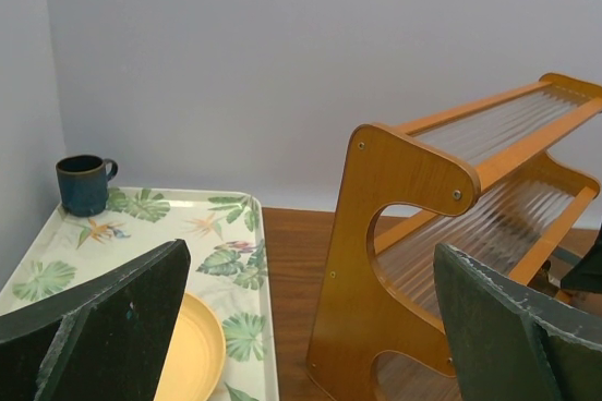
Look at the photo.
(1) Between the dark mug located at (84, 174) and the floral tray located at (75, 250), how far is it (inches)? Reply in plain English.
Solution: About 4 inches.
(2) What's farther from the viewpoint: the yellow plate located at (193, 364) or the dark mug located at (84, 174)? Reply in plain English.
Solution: The dark mug.
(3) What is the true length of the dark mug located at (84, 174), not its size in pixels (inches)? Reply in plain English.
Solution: Estimated 4 inches.
